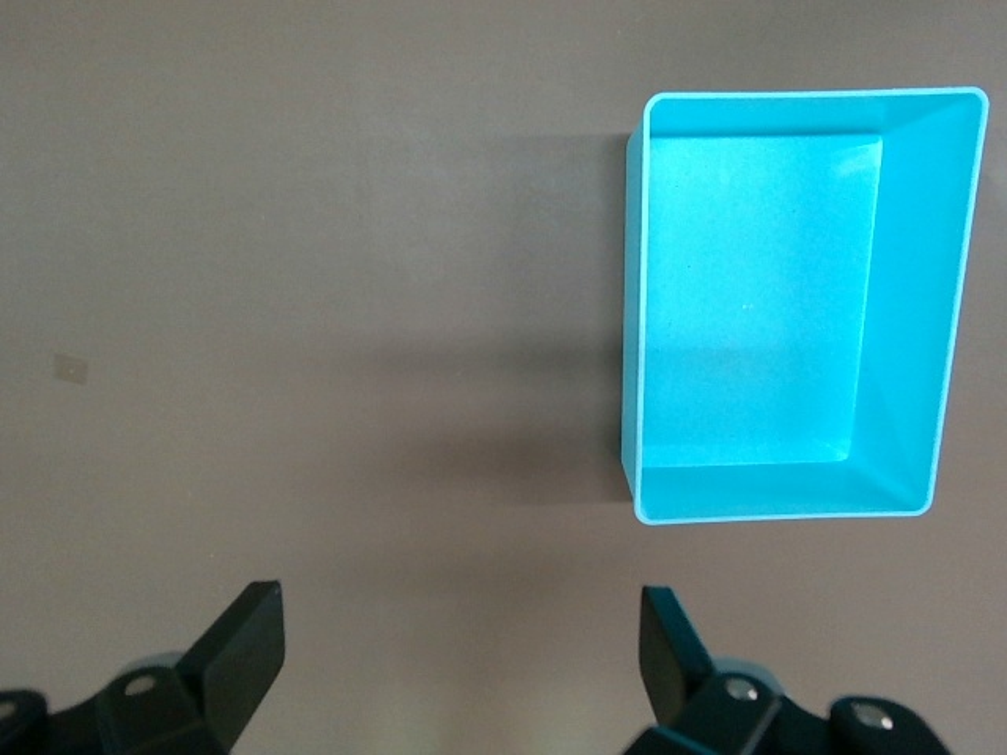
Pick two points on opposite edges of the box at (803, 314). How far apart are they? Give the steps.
Actual span: about 31.7 cm
Edge pixels: (801, 518), (807, 94)
Span in pixels = sqrt((807 - 801)^2 + (518 - 94)^2) = 424 px
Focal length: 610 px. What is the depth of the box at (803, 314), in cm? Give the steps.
Depth = focal length * actual span / span in pixels = 610 * 31.7 / 424 = 45.6 cm
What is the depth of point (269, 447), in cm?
56.6
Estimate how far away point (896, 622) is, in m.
0.616
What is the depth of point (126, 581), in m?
0.592
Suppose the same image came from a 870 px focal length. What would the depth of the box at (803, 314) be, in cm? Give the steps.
Depth = focal length * actual span / span in pixels = 870 * 31.7 / 424 = 65.0 cm
